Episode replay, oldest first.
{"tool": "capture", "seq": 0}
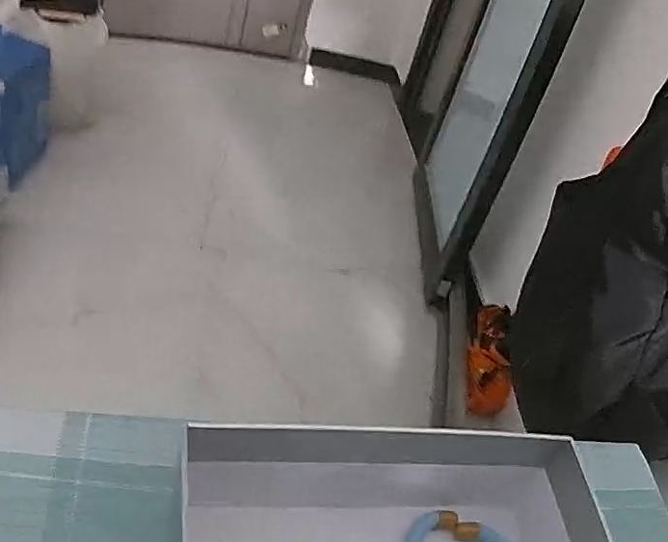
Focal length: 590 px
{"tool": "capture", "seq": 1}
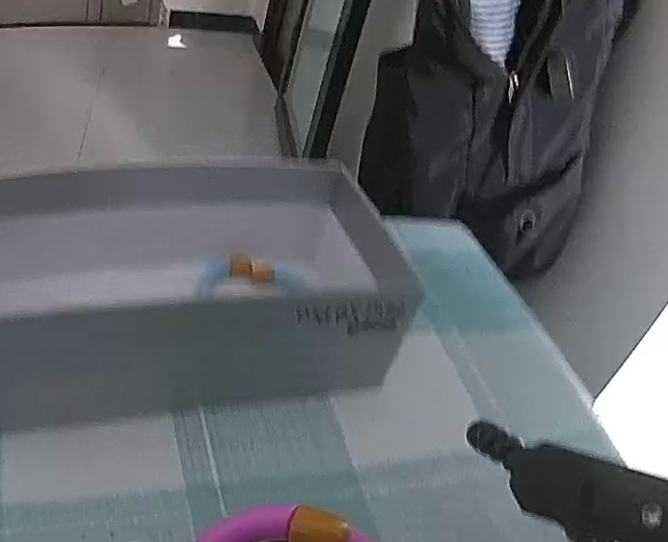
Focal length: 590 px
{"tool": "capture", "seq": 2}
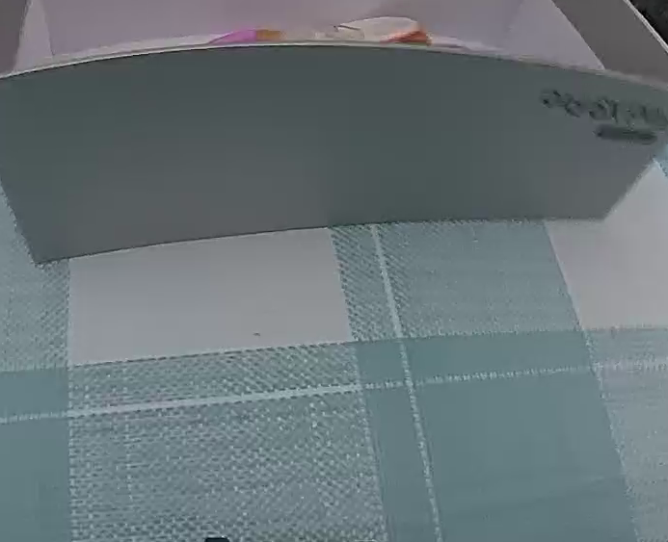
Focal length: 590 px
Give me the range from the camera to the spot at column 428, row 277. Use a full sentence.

Seen from the camera, the spot at column 428, row 277 lies at a depth of 163 millimeters.

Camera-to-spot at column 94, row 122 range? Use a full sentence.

The camera's distance to the spot at column 94, row 122 comes out to 112 millimeters.

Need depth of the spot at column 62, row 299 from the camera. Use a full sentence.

The distance from the camera to the spot at column 62, row 299 is 140 millimeters.

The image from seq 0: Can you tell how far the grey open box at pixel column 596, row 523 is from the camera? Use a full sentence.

The z-distance from the camera to the grey open box at pixel column 596, row 523 is 227 millimeters.

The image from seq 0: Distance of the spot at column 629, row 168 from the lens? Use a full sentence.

The estimated depth of the spot at column 629, row 168 from the camera is 432 millimeters.

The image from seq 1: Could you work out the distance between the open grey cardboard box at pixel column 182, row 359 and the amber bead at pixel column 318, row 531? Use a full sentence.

The Euclidean distance from the open grey cardboard box at pixel column 182, row 359 to the amber bead at pixel column 318, row 531 measures 117 millimeters.

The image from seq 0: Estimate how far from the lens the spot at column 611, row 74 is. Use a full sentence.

In camera coordinates, the spot at column 611, row 74 has a depth of 781 millimeters.

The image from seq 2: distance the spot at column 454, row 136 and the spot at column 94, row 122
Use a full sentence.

Measured point to point, the spot at column 454, row 136 and the spot at column 94, row 122 are 82 millimeters apart.

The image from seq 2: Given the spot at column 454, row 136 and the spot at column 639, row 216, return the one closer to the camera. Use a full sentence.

Between the spot at column 639, row 216 and the spot at column 454, row 136, the nearer to the camera turns out to be the spot at column 454, row 136.

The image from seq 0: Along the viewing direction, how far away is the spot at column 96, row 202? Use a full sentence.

The camera's distance to the spot at column 96, row 202 comes out to 1171 millimeters.

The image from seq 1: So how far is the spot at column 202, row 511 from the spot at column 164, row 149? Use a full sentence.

The real-world distance between the spot at column 202, row 511 and the spot at column 164, row 149 is approximately 1242 millimeters.

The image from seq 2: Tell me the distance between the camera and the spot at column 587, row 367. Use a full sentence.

The spot at column 587, row 367 is at a depth of 158 millimeters.

